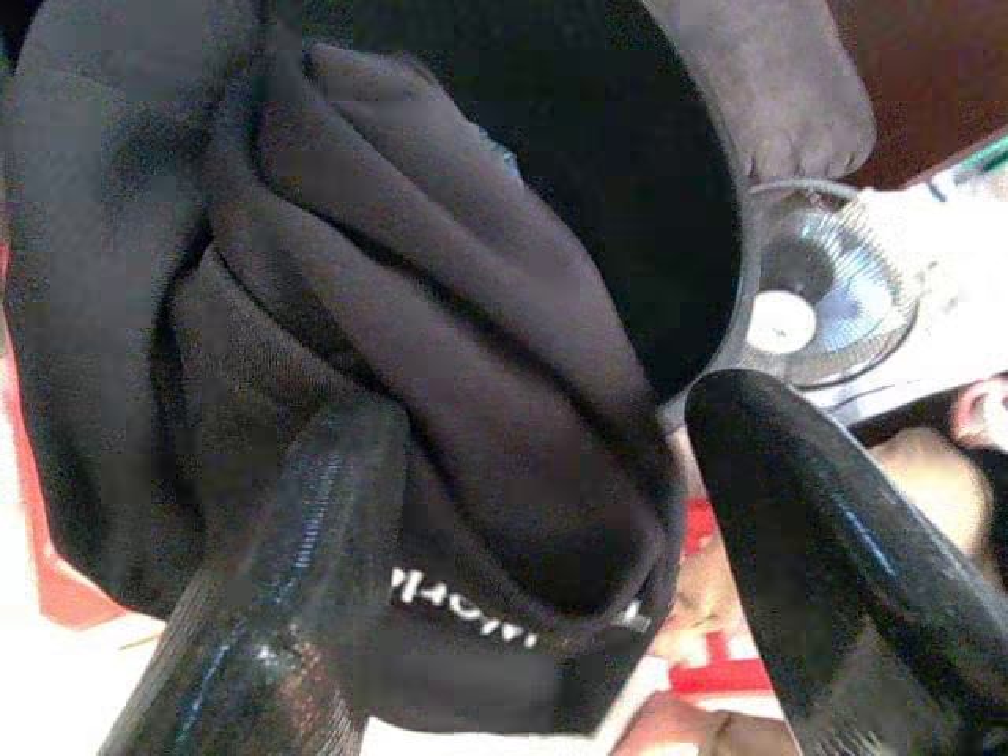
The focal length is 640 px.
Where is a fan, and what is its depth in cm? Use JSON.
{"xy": [835, 307], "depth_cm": 90.4}
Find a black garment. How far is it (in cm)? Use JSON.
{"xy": [263, 232], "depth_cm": 11.4}
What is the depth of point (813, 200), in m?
0.863
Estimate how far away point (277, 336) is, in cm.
11.1
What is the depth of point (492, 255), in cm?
11.3
